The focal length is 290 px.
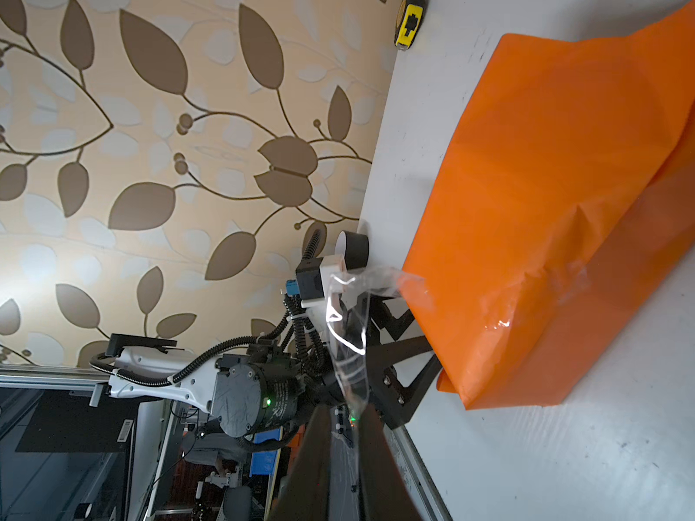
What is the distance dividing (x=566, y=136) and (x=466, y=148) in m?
0.07

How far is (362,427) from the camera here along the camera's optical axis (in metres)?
0.08

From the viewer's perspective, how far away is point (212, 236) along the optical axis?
0.69 meters

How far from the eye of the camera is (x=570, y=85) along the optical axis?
15.7 centimetres

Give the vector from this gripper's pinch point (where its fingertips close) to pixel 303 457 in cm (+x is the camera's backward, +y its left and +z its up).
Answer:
(2.4, 0.9, 0.4)

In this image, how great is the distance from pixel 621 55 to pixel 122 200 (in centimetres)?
77.7

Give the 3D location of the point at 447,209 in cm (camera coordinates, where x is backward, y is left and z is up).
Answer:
(-21.7, -7.4, 3.5)

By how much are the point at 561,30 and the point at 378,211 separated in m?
0.36

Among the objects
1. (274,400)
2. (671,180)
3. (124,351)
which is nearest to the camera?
(671,180)

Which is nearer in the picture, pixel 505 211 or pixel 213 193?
pixel 505 211

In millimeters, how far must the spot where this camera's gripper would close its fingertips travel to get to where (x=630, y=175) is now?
146

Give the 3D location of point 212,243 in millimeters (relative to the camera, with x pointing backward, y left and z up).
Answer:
(-690, 324, 38)

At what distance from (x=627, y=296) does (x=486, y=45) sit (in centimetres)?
28.7

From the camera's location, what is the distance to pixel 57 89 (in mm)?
532

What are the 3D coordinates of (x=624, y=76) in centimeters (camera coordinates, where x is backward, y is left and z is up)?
(-13.7, -12.9, 8.0)

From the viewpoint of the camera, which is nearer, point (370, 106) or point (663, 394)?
point (663, 394)

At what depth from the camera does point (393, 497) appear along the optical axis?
61mm

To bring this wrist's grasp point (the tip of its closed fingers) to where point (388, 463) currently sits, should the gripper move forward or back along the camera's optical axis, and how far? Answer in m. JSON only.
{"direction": "back", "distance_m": 0.026}

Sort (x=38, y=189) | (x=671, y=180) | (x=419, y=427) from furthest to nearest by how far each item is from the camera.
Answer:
(x=38, y=189) > (x=419, y=427) > (x=671, y=180)

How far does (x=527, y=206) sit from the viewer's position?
15.6 centimetres

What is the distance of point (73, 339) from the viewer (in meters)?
0.67

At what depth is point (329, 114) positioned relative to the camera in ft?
2.23

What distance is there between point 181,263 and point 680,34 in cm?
78.1

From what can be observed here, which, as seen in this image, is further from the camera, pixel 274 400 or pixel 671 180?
pixel 274 400

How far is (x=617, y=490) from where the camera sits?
16.8 cm

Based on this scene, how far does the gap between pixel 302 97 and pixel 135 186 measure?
0.41 meters

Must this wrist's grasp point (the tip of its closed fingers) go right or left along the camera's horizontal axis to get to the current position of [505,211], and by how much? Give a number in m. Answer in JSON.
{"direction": "right", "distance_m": 0.092}
